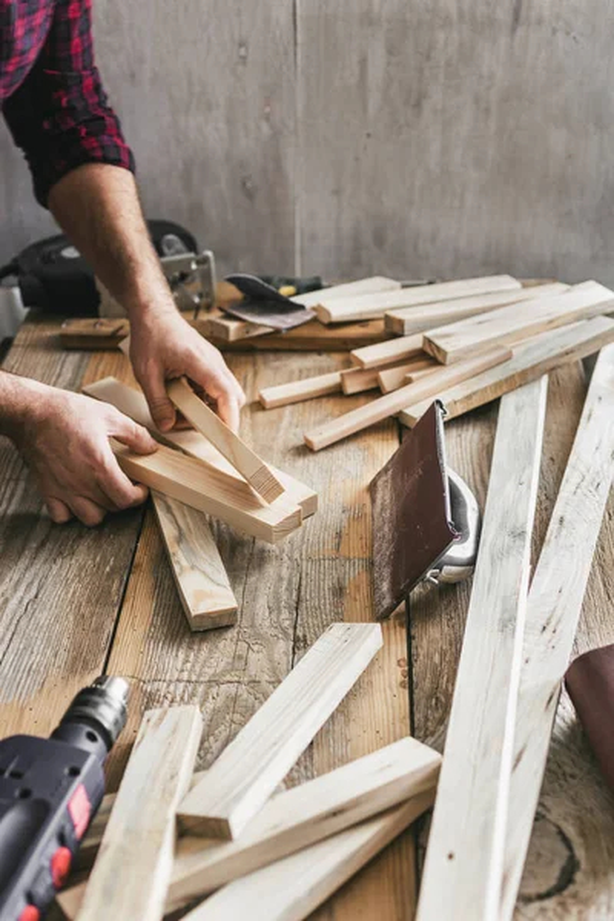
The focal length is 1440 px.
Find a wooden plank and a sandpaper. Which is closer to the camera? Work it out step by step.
Wooden plank: at (298, 820), depth ≈ 93.8 cm
Sandpaper: at (410, 513), depth ≈ 114.2 cm
Comparison: 93.8 < 114.2
Closer: wooden plank
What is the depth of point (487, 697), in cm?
101.5
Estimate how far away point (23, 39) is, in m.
1.364
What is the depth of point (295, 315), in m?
1.565
